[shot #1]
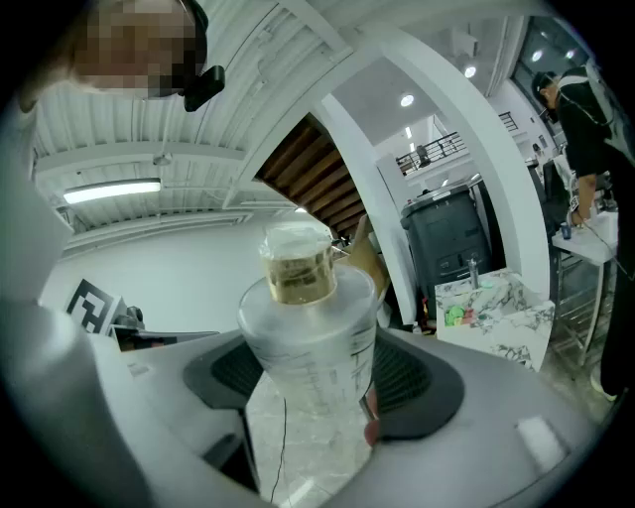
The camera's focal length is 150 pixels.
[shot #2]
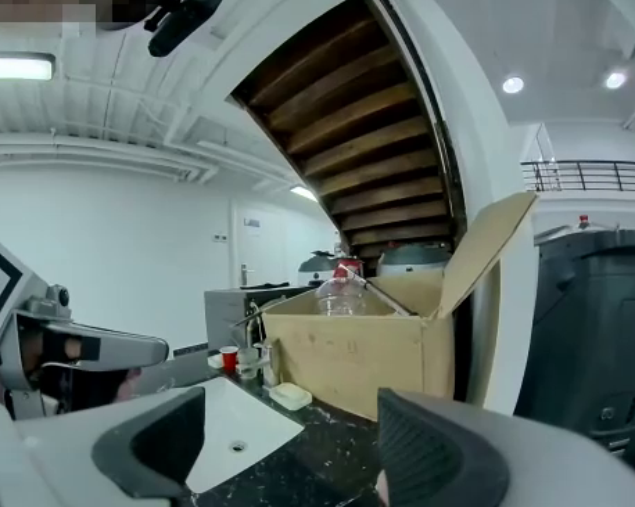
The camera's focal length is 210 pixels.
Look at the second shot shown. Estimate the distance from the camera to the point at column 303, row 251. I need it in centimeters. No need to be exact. The camera is separated from the point at column 303, row 251 by 405 centimetres.
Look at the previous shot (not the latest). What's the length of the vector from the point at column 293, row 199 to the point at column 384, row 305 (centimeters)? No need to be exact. The vector from the point at column 293, row 199 to the point at column 384, row 305 has a length of 229 centimetres.
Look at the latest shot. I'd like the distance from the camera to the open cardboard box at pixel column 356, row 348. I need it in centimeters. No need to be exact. In camera coordinates, the open cardboard box at pixel column 356, row 348 has a depth of 44 centimetres.
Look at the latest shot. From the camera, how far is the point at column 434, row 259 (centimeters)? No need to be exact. Looking through the camera, the point at column 434, row 259 is about 132 centimetres away.
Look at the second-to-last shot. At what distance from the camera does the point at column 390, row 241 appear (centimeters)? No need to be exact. The distance between the camera and the point at column 390, row 241 comes out to 110 centimetres.
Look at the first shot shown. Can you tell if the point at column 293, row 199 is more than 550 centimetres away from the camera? nope
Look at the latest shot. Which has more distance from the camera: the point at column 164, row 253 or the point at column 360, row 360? Measured from the camera, the farther of the point at column 360, row 360 and the point at column 164, row 253 is the point at column 164, row 253.
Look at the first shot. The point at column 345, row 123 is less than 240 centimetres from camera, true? yep
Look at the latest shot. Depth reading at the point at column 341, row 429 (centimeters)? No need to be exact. Seen from the camera, the point at column 341, row 429 lies at a depth of 39 centimetres.
